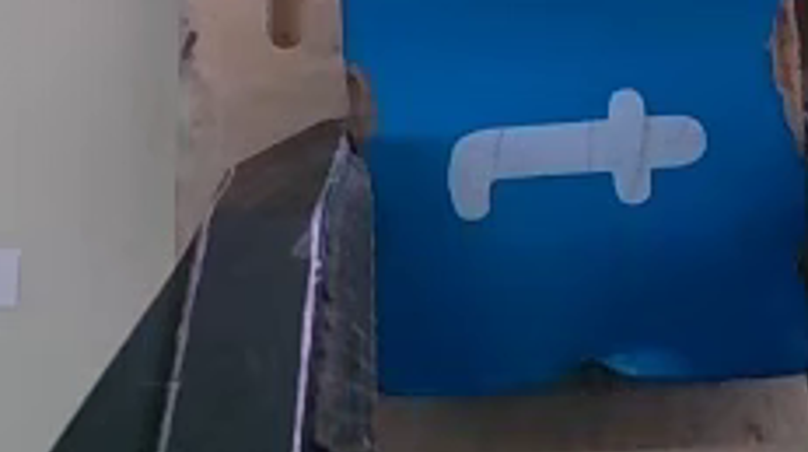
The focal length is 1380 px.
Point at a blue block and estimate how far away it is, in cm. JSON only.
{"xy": [575, 120], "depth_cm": 9.4}
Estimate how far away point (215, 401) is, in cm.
6.6
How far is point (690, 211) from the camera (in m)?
0.092
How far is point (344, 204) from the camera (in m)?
0.087
